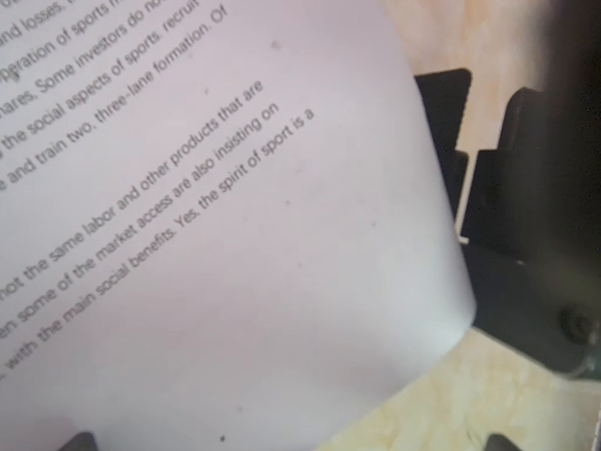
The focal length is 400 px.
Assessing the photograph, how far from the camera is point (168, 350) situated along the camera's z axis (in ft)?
0.333

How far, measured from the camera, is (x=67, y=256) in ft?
0.297

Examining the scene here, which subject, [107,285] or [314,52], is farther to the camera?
[314,52]

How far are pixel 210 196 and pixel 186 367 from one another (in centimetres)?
4.4

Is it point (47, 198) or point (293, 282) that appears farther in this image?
point (293, 282)

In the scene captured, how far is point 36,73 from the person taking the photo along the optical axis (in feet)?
0.305

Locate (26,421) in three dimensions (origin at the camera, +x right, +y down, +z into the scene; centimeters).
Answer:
(-5.9, 3.9, 8.2)

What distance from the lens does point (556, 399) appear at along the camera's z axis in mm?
253

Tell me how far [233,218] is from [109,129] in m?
0.039

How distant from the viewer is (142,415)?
96 mm

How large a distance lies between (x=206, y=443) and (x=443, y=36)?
0.646ft

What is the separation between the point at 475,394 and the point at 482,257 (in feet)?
0.387

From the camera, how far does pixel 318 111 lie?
0.109 meters

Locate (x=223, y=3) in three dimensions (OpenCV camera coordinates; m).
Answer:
(-0.024, -0.063, 0.120)

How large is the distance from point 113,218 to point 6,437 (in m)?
0.049

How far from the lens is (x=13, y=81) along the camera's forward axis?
9.0 cm

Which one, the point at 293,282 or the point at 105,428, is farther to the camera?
the point at 293,282

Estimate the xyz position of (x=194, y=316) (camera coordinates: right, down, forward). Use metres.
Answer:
(-0.029, 0.023, 0.106)

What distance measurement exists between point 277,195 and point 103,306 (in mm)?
50

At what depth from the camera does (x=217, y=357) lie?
4.20 inches

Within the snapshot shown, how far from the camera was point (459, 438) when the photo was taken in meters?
0.185
